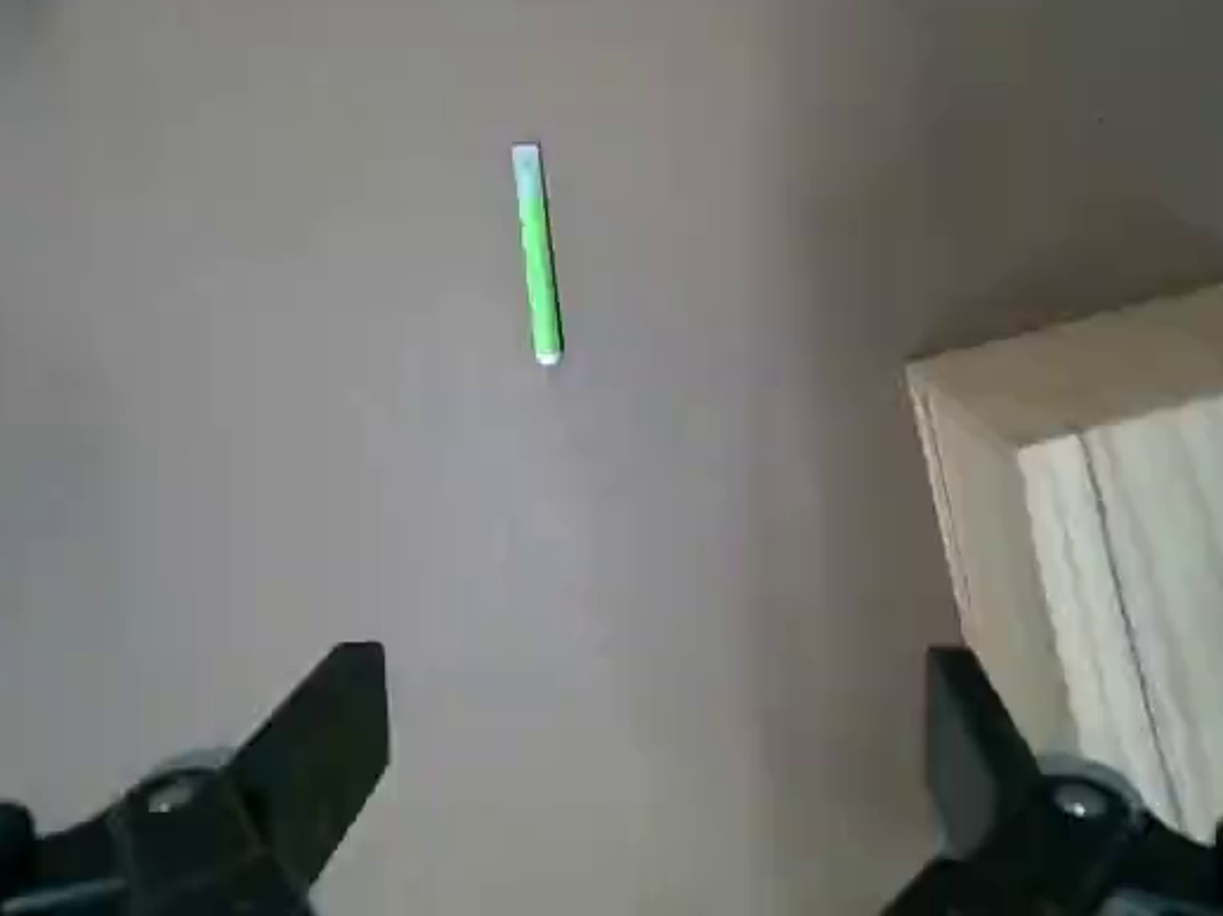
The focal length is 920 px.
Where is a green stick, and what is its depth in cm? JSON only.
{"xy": [537, 251], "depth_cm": 56.3}
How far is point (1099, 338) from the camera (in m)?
0.518
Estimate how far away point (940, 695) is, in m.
0.129
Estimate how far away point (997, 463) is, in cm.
41.0
